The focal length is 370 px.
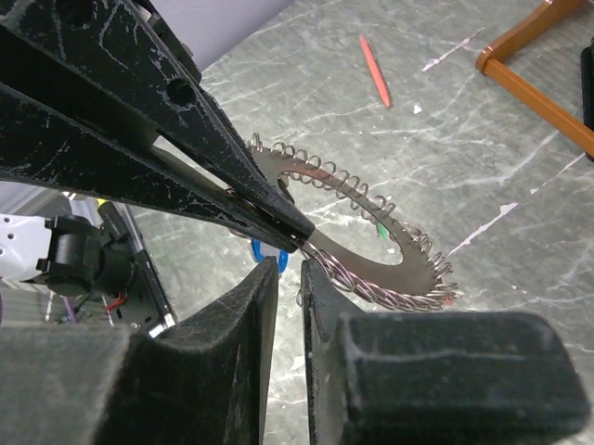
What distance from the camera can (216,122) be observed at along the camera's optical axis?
0.374ft

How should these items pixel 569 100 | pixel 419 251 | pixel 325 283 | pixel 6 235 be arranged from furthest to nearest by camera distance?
1. pixel 569 100
2. pixel 6 235
3. pixel 419 251
4. pixel 325 283

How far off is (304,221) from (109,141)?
78 mm

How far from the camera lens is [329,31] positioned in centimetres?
59.5

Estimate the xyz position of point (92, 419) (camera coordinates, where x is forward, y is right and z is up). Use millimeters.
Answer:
(28, -17, -16)

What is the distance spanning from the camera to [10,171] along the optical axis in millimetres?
84

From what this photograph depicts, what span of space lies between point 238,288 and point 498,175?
16.80 inches

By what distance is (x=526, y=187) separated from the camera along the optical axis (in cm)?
42.6

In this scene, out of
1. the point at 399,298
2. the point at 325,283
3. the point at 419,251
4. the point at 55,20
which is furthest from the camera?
the point at 419,251

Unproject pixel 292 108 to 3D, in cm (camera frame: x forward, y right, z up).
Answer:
(56.3, -1.7, 17.1)

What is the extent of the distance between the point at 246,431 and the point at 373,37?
601 mm

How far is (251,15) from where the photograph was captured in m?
0.654

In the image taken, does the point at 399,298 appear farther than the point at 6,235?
No

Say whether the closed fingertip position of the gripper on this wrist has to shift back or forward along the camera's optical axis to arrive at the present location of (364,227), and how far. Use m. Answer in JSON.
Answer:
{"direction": "forward", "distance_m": 0.317}

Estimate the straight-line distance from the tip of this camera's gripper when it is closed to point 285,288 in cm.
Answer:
32.8

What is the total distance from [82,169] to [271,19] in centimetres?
64.6

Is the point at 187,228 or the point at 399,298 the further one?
the point at 187,228

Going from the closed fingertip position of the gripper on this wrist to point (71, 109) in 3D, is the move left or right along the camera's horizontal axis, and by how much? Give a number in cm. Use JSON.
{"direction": "left", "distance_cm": 5.9}

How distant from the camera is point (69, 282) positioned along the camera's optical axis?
1.369ft

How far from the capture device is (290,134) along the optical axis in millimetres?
547

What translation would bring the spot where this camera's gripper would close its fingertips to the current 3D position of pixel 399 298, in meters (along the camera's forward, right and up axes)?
(0.015, 0.046, -0.019)

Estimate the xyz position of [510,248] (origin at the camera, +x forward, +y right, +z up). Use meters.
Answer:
(0.409, 0.234, -0.033)

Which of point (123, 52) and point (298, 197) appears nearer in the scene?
point (123, 52)

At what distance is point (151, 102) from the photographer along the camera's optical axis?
97 mm

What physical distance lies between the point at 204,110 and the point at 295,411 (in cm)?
39.7

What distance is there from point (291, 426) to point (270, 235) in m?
0.351

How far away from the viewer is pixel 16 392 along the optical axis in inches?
1.17
